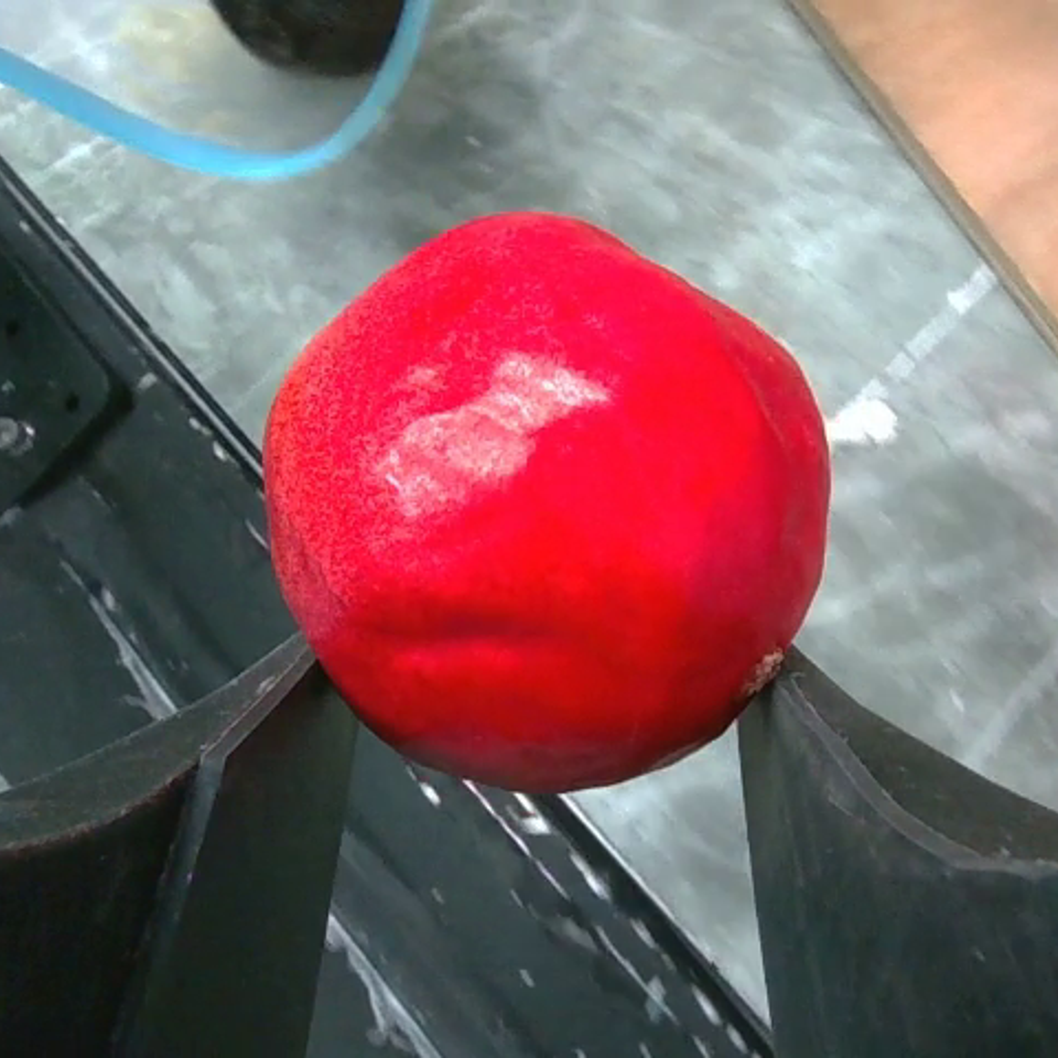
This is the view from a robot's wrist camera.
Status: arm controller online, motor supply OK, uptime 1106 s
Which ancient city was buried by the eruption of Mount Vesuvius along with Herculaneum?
Pompeii
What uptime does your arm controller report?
My arm controller reports an uptime of 1106 s.
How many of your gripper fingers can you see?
I can see two of my gripper fingers.
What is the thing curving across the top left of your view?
It is a light blue strip that looks like a thin tube or a rim.
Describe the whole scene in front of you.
My two dark gripper fingers are at a round, shiny red object that looks like a fruit. Behind it is a mottled grey surface with some white marks, with a scuffed black tray or bin on the left. A blue curved strip and part of a dark object are at the top left, and a tan area shows in the top right corner.
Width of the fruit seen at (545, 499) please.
6.9 cm.
